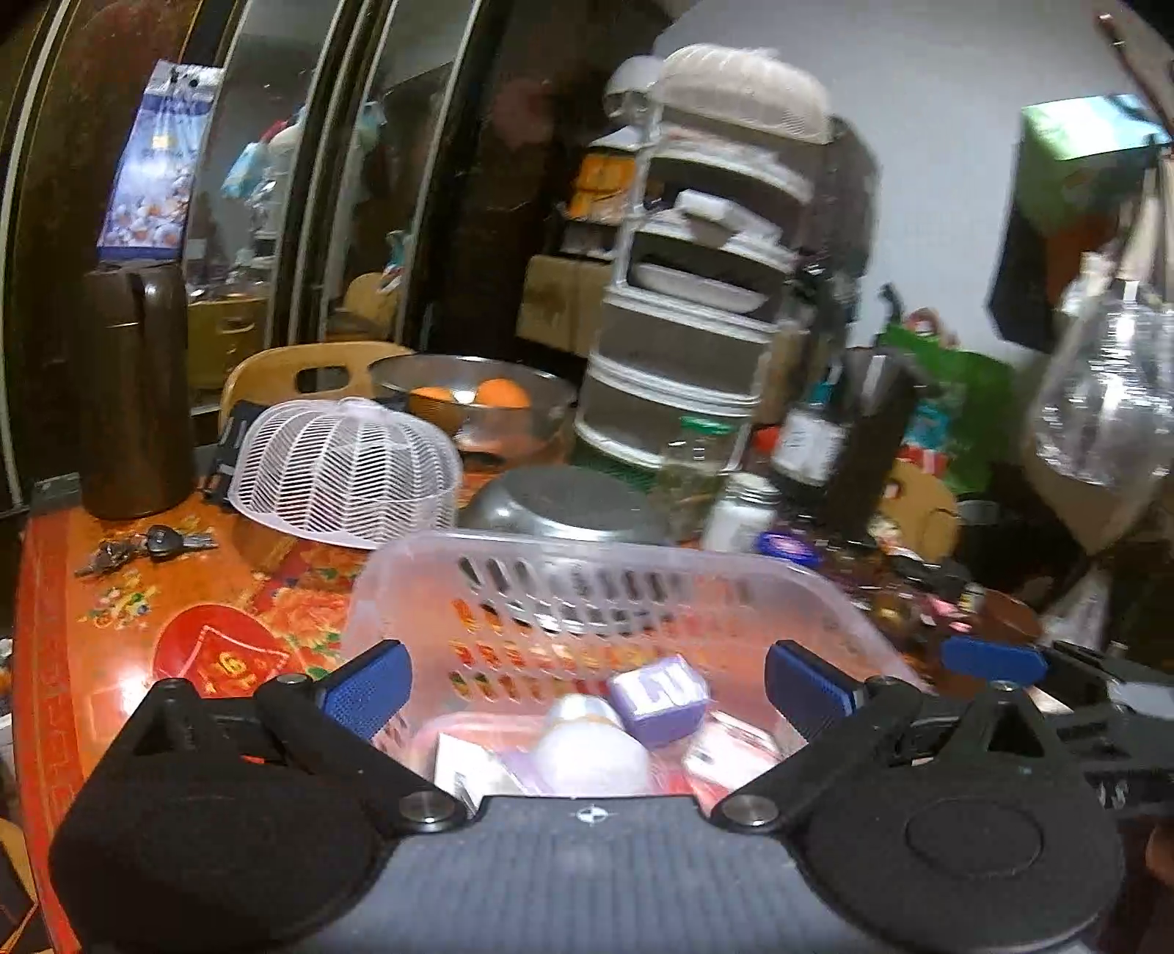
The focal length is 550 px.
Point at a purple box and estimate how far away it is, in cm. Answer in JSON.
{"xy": [658, 696], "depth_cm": 31.2}
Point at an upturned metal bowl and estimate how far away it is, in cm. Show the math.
Pixel: (565, 505)
Endpoints: (478, 493), (656, 510)
Size in the image = √((656 − 478)² + (510 − 493)²) = 179 px
True size ≈ 17.8 cm
Distance from the camera = focal length × true size ÷ size in the image = 550 × 17.8 ÷ 179 = 54.7 cm
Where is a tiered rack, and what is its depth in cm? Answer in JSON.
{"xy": [698, 293], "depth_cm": 61.2}
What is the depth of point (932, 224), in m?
1.007
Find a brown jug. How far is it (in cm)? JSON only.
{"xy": [136, 388], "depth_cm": 38.5}
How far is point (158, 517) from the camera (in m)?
0.443
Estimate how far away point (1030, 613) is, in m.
0.432
